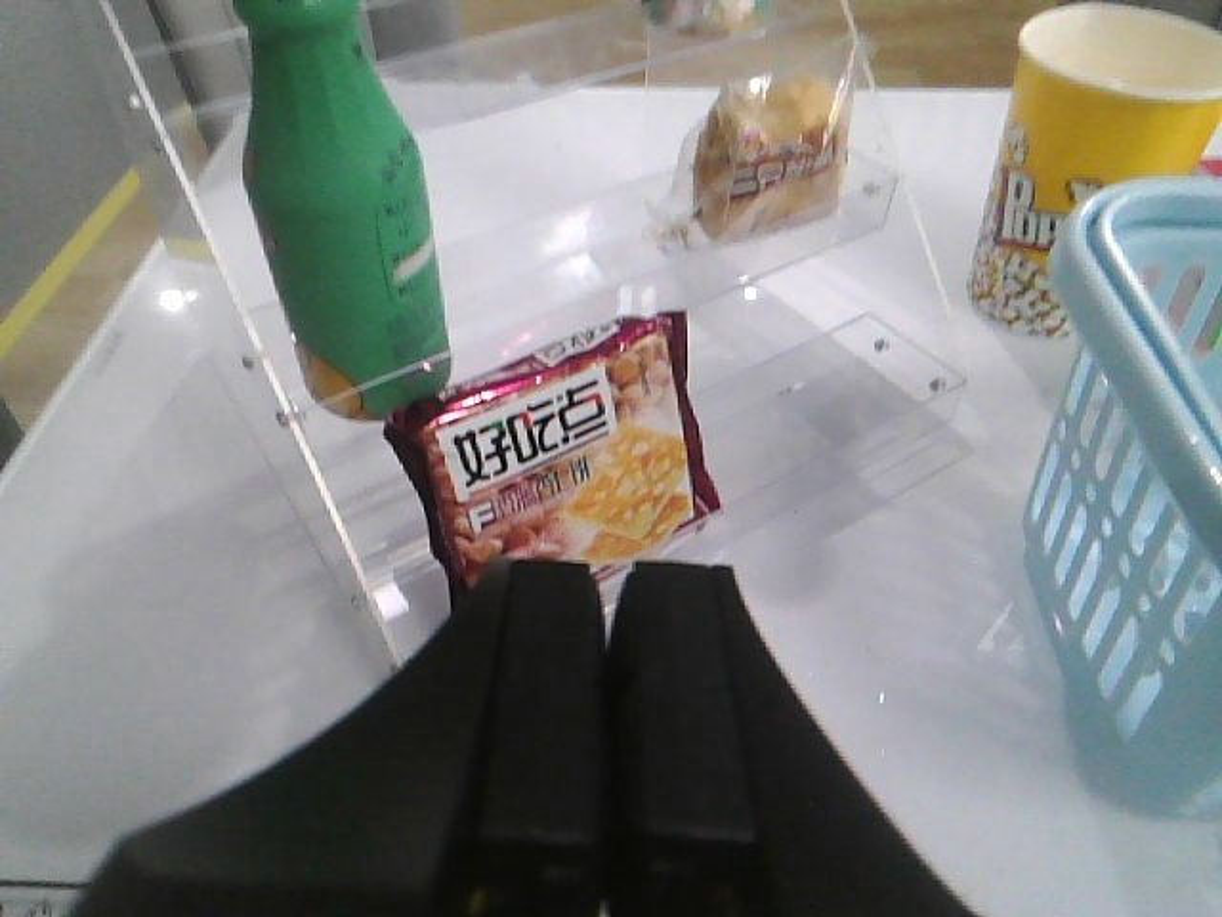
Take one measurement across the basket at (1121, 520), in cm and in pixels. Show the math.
Actual span ≈ 25.3 cm
Edge pixels: (1122, 184), (1122, 799)
Apparent span = 799 − 184 = 615 px
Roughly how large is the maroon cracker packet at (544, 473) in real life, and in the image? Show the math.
Actual span ≈ 13.4 cm
Edge pixels: (428, 521), (691, 413)
Apparent span = √((691 − 428)² + (521 − 413)²) = 284 px
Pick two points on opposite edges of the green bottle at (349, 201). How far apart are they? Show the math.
Actual span ≈ 6.2 cm
Edge pixels: (257, 217), (424, 189)
Apparent span = √((424 − 257)² + (217 − 189)²) = 169 px
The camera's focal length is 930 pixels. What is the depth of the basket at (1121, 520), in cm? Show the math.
Depth = focal length × actual span ÷ apparent span = 930 × 25.3 ÷ 615 = 38.3 cm
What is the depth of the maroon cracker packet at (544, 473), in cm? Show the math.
Depth = focal length × actual span ÷ apparent span = 930 × 13.4 ÷ 284 = 43.9 cm
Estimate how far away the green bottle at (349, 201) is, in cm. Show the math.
Depth = focal length × actual span ÷ apparent span = 930 × 6.2 ÷ 169 = 34.1 cm
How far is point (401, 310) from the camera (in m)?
0.376
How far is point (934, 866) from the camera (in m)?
0.374
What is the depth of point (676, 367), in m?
0.431
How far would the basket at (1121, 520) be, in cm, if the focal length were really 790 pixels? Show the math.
Depth = focal length × actual span ÷ apparent span = 790 × 25.3 ÷ 615 = 32.5 cm
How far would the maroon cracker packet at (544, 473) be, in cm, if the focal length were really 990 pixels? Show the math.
Depth = focal length × actual span ÷ apparent span = 990 × 13.4 ÷ 284 = 46.7 cm
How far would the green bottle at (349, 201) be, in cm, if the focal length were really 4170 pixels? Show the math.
Depth = focal length × actual span ÷ apparent span = 4170 × 6.2 ÷ 169 = 153.0 cm
